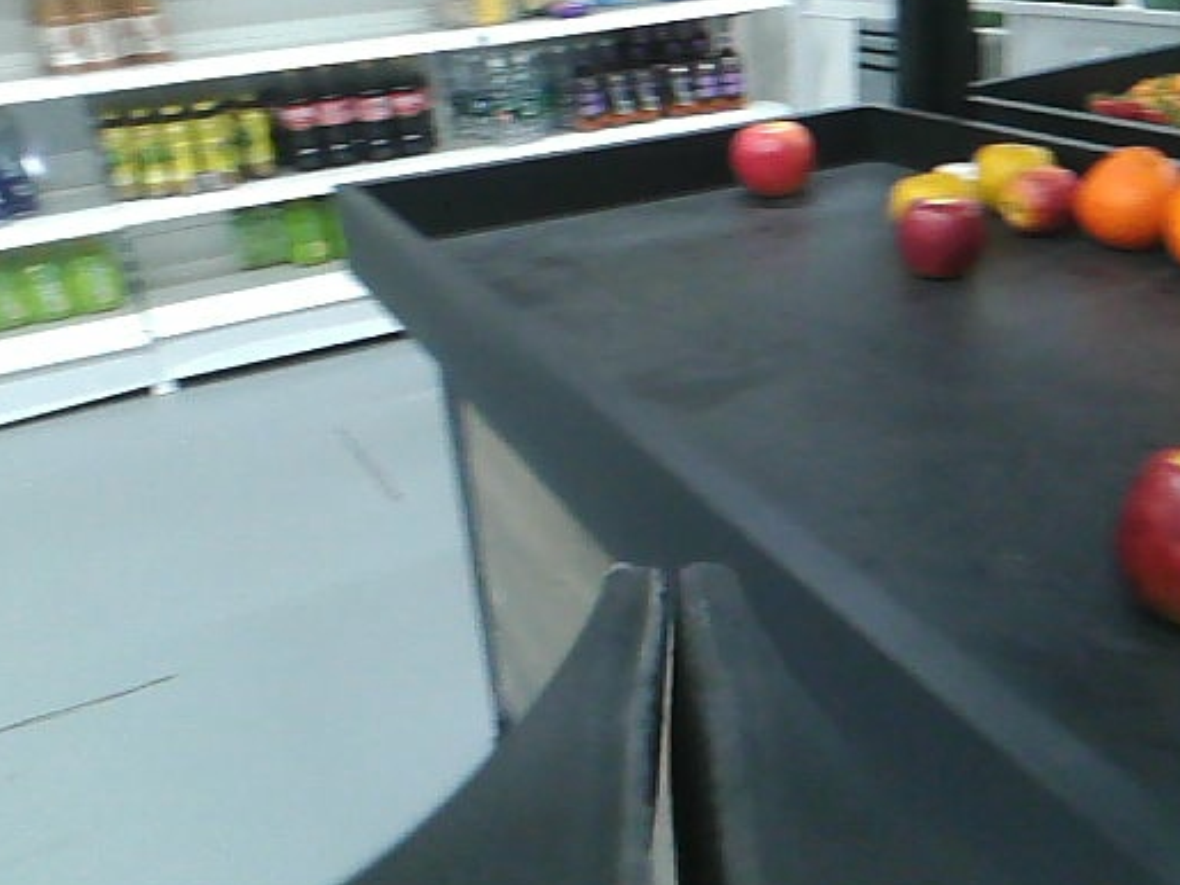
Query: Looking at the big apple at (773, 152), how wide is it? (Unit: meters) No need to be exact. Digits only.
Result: 0.1
